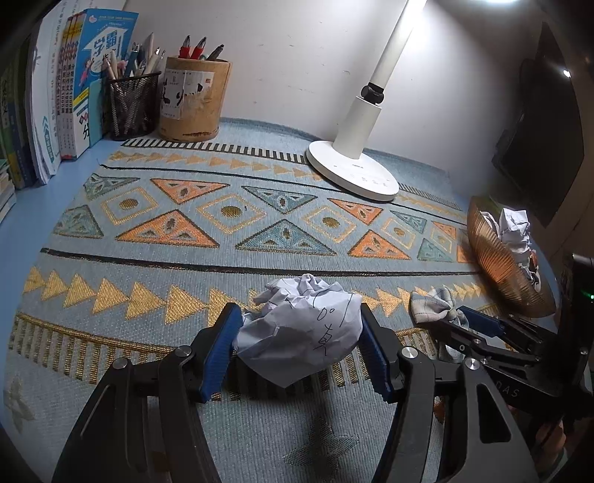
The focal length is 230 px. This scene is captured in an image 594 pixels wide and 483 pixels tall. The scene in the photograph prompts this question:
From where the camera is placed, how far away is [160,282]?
13.1 centimetres

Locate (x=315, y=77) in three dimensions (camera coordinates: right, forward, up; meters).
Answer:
(0.035, 0.303, 0.286)

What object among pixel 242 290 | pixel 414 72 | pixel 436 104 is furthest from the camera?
pixel 436 104

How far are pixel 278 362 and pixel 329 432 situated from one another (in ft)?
0.197

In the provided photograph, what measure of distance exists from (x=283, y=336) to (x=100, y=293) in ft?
0.407

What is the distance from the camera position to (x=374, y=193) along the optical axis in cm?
28.6

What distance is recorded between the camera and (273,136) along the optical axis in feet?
1.164

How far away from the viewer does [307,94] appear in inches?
12.85

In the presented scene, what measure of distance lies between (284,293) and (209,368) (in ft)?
0.151

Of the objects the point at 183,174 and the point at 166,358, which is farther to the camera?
the point at 183,174

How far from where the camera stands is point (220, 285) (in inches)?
5.72

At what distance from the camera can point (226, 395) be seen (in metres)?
0.099

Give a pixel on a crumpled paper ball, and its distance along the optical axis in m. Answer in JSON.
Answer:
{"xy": [301, 334], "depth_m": 0.091}

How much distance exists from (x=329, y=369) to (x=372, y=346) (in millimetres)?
58

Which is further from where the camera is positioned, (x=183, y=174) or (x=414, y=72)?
(x=414, y=72)

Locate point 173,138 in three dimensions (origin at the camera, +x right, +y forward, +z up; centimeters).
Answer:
(-16.7, 25.6, 15.2)

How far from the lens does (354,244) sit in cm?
21.9

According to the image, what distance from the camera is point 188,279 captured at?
0.140 m
